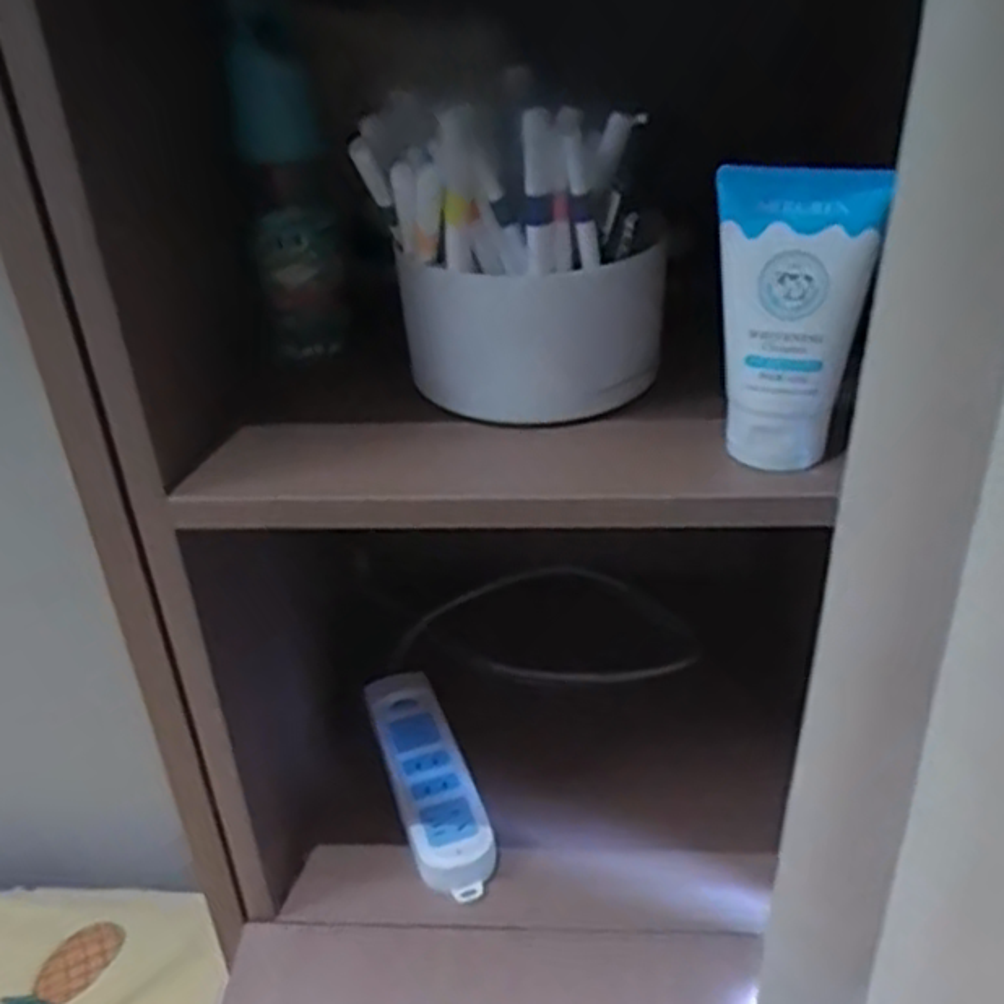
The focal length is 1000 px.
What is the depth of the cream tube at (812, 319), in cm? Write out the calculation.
Opposite edges: (804, 167), (794, 472)
Actual span ≈ 14.1 cm
Apparent span = √((804 - 794)² + (472 - 167)²) = 305 px
Distance = focal length · actual span / apparent span = 1000 · 14.1 / 305 = 46.2 cm
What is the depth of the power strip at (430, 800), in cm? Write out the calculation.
Opposite edges: (396, 674), (473, 901)
Actual span ≈ 17.3 cm
Apparent span = √((473 - 396)² + (901 - 674)²) = 240 px
Distance = focal length · actual span / apparent span = 1000 · 17.3 / 240 = 72.1 cm
